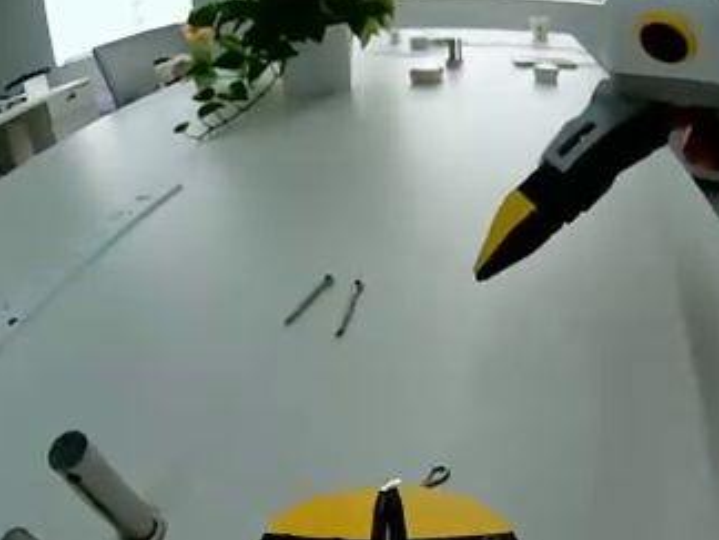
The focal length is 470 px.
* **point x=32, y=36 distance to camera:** 3.110 m
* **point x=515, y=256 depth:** 0.230 m
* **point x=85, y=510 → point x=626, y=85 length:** 0.342 m
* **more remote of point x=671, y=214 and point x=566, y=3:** Point x=566, y=3
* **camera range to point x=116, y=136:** 0.812 m
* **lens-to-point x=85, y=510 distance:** 0.183 m
